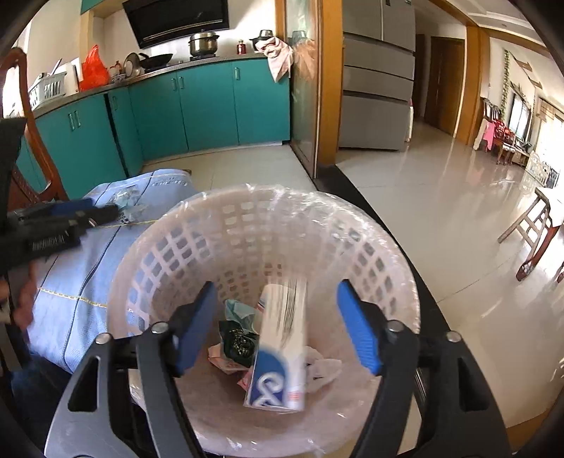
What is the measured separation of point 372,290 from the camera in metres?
0.212

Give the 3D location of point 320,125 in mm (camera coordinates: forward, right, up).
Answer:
(1023, 217, 539)

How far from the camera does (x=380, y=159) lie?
156.4 cm

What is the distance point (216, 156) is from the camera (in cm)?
153.5

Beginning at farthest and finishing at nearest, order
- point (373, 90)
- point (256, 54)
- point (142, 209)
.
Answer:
point (373, 90) > point (256, 54) > point (142, 209)

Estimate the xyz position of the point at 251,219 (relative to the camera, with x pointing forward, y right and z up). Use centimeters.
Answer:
(27.9, -3.6, 1.3)

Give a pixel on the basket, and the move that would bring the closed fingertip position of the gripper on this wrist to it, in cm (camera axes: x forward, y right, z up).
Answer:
(247, 204), offset (13.9, -4.1, 6.7)

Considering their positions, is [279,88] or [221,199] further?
[279,88]

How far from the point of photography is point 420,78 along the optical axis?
282.3 centimetres

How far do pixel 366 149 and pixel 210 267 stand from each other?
1.811 metres

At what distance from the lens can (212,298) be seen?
111mm

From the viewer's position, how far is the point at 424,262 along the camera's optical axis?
78.2cm

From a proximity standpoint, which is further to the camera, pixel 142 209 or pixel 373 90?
pixel 373 90

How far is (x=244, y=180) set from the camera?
126.2 cm

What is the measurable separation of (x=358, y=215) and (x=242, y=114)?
1.529m

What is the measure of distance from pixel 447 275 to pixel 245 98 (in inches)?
64.71

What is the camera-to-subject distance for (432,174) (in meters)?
1.436

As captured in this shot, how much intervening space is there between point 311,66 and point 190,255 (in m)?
1.176
